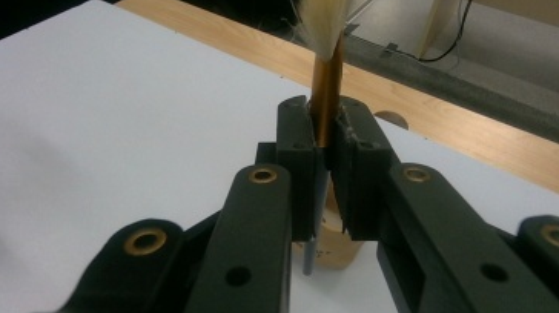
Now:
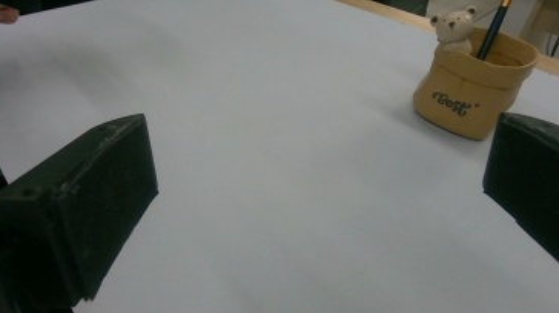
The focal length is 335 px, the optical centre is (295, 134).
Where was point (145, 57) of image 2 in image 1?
out of view
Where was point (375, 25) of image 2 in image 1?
[251, 83]
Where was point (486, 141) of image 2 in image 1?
[349, 270]
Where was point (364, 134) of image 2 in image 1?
hidden
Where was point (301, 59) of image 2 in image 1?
[159, 160]
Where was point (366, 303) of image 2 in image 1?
out of view
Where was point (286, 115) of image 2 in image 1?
hidden
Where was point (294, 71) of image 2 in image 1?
[148, 184]
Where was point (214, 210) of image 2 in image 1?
out of view
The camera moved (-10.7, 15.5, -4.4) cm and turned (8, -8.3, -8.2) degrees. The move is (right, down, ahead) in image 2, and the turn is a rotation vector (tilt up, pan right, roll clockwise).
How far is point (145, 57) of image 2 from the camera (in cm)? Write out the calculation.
Match in image 1: out of view, so can't triangulate
Depth ≈ 41.3 cm
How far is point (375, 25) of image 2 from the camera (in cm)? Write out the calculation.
Match in image 1: (251, 83)
Lens distortion: small
Corrected for the turn = (251, 83) rotated by (-8, 8.3, 8.2) degrees = (304, 128)
Shift in y = 128 - 25 = 103 px
Pixels from centre = 128 - 134 = -6 px
Depth = (focal length * move down - pixels from centre * move ahead) / shift = (335 * 15.5 - (-6) * (-4.4)) / 103 = (5192.5 - 26.4) / 103 = 5166.1 / 103 = 50.2 cm
